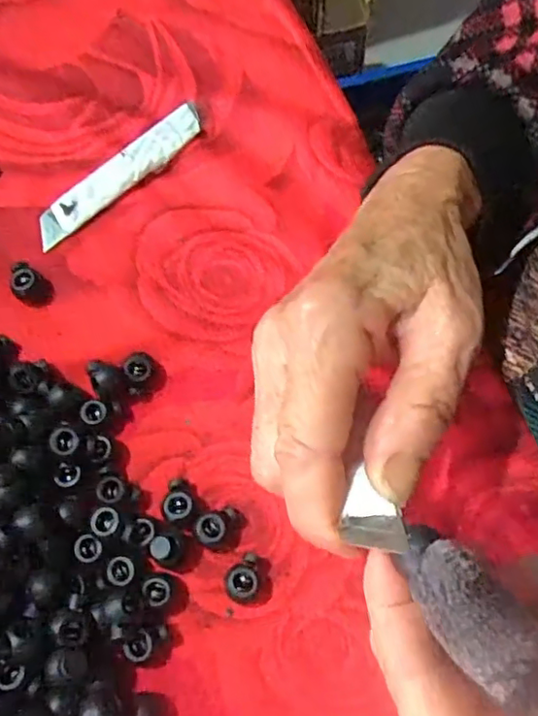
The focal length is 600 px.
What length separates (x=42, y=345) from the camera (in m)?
0.273

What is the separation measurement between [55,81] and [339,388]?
0.259 m

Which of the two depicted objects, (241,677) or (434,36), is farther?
(434,36)

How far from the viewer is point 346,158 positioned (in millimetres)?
301

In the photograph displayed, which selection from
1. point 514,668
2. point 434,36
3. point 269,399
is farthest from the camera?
point 434,36

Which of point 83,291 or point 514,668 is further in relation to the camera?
point 83,291

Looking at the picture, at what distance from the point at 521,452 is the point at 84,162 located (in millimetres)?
250

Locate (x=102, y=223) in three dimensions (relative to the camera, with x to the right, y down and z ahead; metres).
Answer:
(-0.082, -0.066, 0.295)

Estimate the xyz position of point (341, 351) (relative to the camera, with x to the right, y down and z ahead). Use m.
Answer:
(0.021, -0.002, 0.171)

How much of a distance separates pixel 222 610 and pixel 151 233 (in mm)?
176

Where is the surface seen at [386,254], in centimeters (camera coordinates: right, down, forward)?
(3.6, -3.2, 18.8)

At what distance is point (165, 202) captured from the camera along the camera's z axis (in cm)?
29.7

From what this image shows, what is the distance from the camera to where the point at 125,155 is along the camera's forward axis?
0.302 meters

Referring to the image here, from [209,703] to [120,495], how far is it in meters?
0.088

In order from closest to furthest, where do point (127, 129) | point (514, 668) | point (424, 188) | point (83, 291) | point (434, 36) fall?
point (514, 668), point (424, 188), point (83, 291), point (127, 129), point (434, 36)

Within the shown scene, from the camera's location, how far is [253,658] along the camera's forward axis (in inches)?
9.10

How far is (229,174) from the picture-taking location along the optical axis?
303 millimetres

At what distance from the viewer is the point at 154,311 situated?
27.8 centimetres

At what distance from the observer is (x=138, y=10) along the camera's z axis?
1.120 feet

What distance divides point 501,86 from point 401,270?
107 millimetres

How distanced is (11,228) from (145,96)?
0.101 m

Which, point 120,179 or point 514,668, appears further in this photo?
point 120,179

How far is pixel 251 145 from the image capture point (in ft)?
1.013
